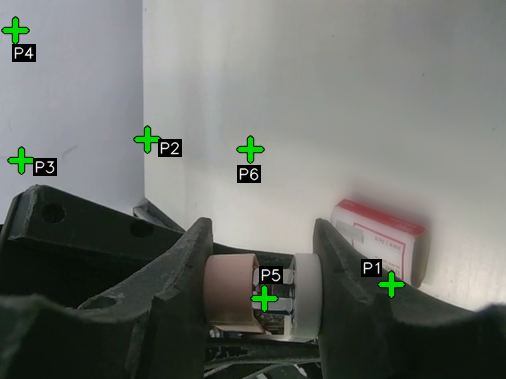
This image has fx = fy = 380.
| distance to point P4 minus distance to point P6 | 9 in. |
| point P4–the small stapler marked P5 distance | 27 in. |
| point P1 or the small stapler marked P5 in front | Point P1. |
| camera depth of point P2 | 27 in. |
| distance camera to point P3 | 26 in. |
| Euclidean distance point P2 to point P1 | 25 in. |
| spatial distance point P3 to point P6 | 19 in. |
